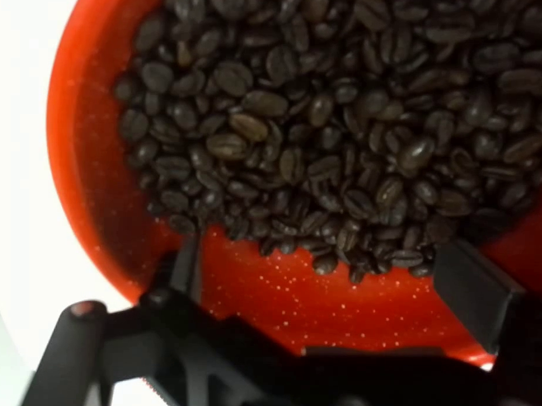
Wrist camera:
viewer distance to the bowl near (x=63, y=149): 12.5 centimeters
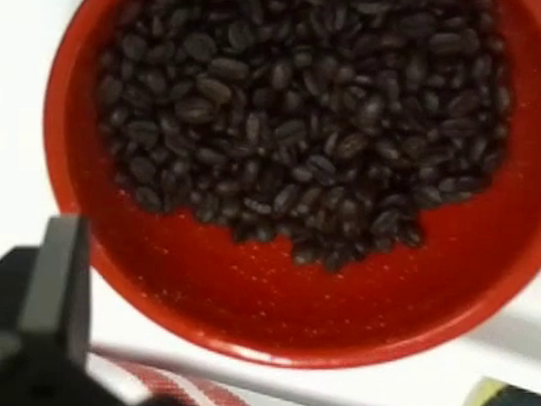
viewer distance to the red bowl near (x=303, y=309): 34.1 centimeters
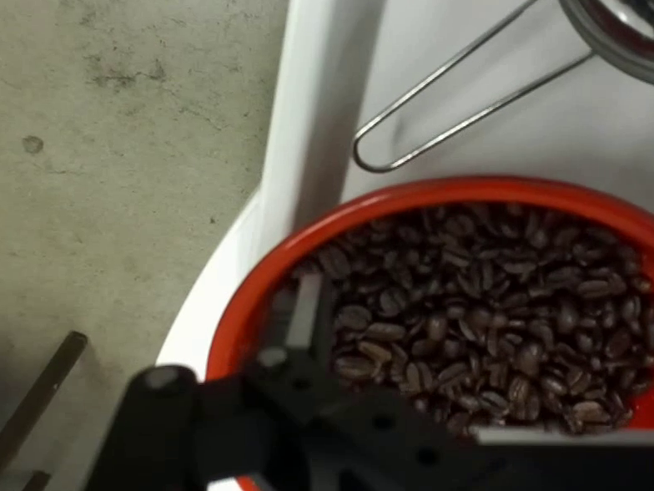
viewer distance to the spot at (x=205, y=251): 115.2 centimeters
